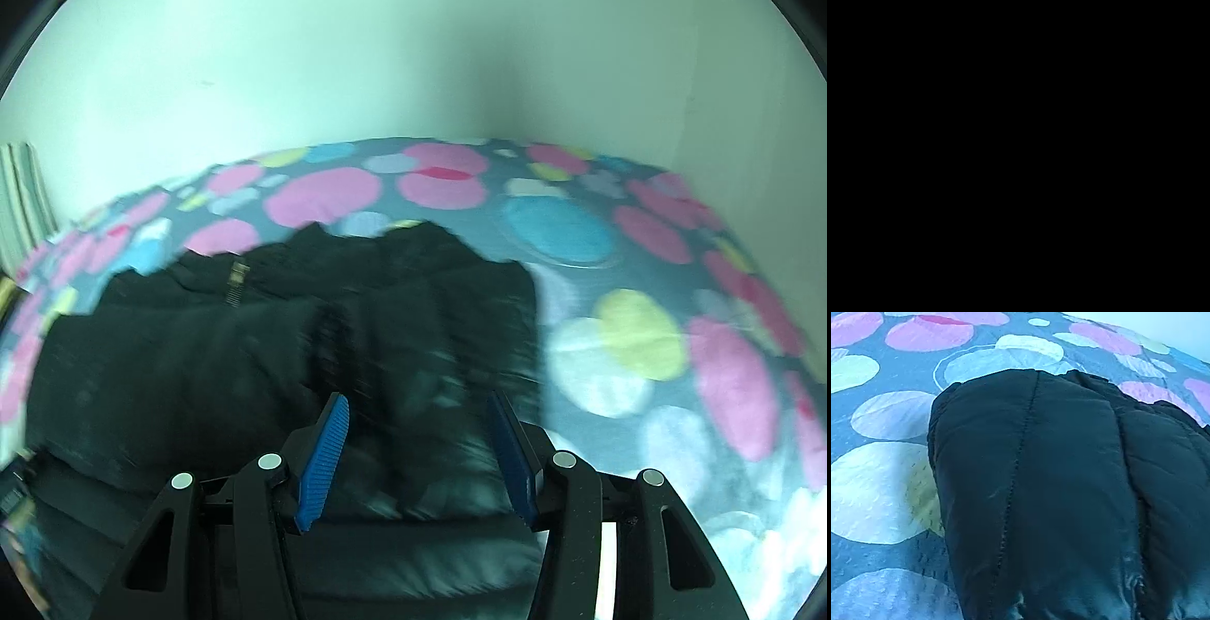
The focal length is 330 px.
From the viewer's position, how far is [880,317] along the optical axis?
1.496ft

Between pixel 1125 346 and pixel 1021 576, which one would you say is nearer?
pixel 1021 576

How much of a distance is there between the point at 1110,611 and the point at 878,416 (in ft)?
0.746

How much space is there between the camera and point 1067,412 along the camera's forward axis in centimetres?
16.6

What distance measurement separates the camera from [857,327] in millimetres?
422

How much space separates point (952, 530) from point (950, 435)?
0.052 m

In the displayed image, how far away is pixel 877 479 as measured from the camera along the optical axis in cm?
19.4

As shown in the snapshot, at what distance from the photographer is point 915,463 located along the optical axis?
21.2cm

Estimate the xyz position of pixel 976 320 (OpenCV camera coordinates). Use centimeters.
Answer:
(-5.7, -22.4, 47.2)

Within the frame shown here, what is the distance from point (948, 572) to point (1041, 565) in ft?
0.228

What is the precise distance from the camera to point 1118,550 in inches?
4.27

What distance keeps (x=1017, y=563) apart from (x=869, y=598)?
8.0 cm

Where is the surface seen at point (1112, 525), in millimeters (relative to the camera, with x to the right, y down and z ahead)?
(33, 20, 115)

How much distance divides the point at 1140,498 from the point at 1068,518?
1.43 inches

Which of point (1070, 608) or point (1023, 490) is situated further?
point (1023, 490)

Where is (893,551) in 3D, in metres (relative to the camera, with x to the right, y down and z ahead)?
(-0.064, 0.042, 0.156)

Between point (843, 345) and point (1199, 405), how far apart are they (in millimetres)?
462

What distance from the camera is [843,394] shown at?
276 mm

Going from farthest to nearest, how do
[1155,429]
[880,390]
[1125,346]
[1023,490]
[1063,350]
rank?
1. [1125,346]
2. [1063,350]
3. [880,390]
4. [1155,429]
5. [1023,490]

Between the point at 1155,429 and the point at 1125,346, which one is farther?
the point at 1125,346

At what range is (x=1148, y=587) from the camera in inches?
4.04

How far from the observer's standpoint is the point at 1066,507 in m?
0.118

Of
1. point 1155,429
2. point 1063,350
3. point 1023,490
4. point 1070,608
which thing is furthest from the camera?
point 1063,350
